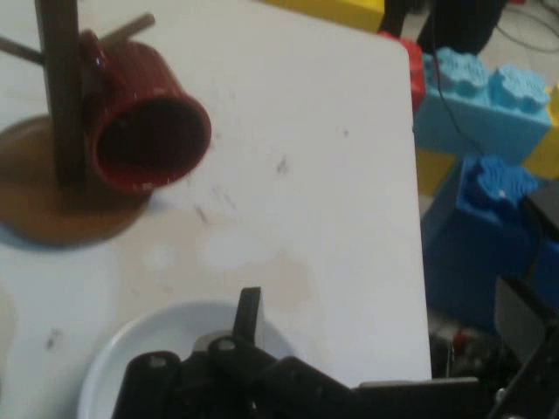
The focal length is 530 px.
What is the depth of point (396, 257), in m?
0.525
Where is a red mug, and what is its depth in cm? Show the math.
Pixel: (148, 131)
Edge pixels: (144, 45), (150, 191)
Size in pixels = √((150 − 144)² + (191 − 45)²) = 146 px
Actual size ≈ 12.3 cm
Distance from the camera = focal length × actual size ÷ size in pixels = 530 × 12.3 ÷ 146 = 44.7 cm
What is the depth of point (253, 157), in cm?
56.9
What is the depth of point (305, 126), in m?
0.621
